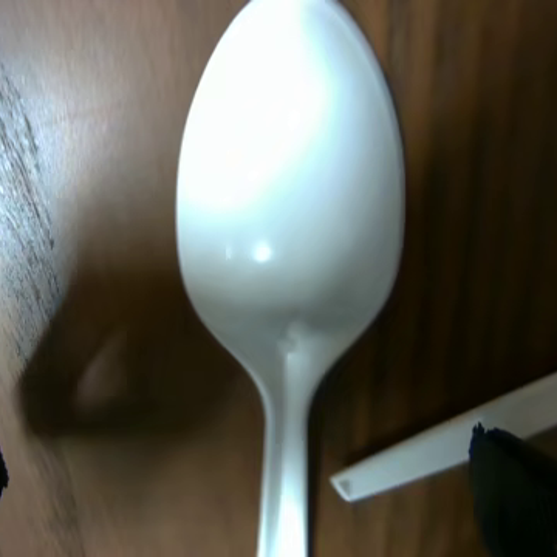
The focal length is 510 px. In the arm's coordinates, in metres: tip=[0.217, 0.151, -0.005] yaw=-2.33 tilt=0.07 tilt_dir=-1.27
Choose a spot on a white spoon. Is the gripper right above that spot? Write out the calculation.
White spoon: pixel (290, 167)
Spot straight below the gripper: (223, 424)
Offset right in the picture ~ 0.011 m
Offset up in the picture ~ 0.053 m
Picture right, in the arm's axes = (cos(yaw), sin(yaw)) = (cos(-2.33), sin(-2.33)) = (-0.688, -0.725)
Picture up, in the arm's axes = (-sin(yaw), cos(yaw)) = (0.725, -0.688)
Move = offset right * picture right + offset up * picture up = 0.011 * (-0.688, -0.725) + 0.053 * (0.725, -0.688) = (0.031, -0.044) m
Target = tip + move = (0.217, 0.151) + (0.031, -0.044) = (0.248, 0.107) m
Distance to move = sqrt(0.031**2 + (-0.044)**2) = 0.054 m
Lined up (within 0.02 m)? 0.054 >= 0.02, so no
